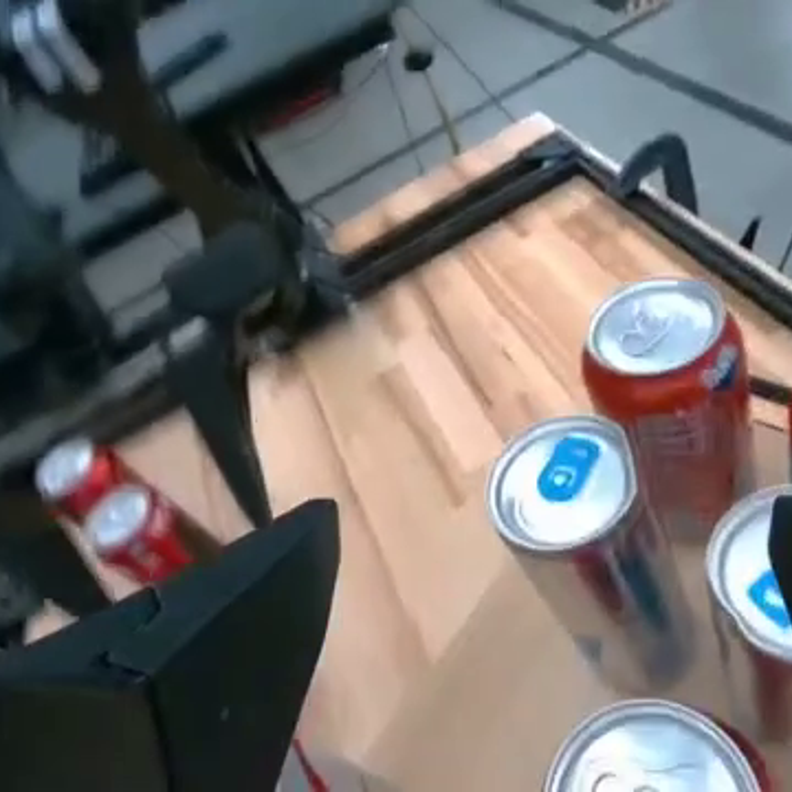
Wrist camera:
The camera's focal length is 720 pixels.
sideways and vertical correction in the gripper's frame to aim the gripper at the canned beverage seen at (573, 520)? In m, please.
To center the canned beverage seen at (573, 520) on the tool axis, the gripper moves 0.014 meters to the right and 0.057 meters down.

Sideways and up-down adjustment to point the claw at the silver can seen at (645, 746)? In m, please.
0.029 meters to the right and 0.095 meters down in the end effector's frame.

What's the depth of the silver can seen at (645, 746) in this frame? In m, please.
Estimated at 0.187 meters.

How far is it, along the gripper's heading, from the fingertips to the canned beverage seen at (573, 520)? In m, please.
Something like 0.099 meters.

